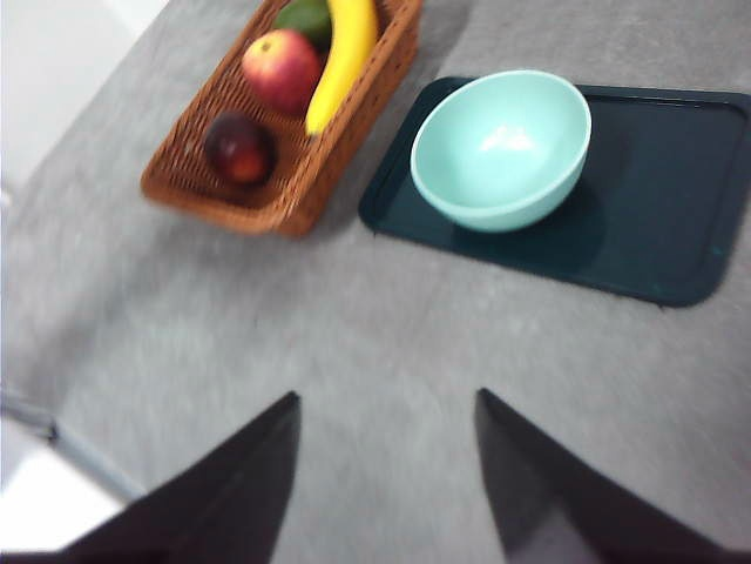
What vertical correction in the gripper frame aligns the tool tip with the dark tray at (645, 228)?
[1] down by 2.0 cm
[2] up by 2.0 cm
1
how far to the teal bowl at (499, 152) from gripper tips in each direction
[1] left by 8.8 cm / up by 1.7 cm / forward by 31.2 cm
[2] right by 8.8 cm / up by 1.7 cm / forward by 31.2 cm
2
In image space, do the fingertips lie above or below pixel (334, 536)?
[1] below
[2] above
2
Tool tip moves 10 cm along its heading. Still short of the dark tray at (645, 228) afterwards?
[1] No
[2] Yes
2
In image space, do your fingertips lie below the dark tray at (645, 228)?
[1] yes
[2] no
1
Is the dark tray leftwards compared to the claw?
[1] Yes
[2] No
2
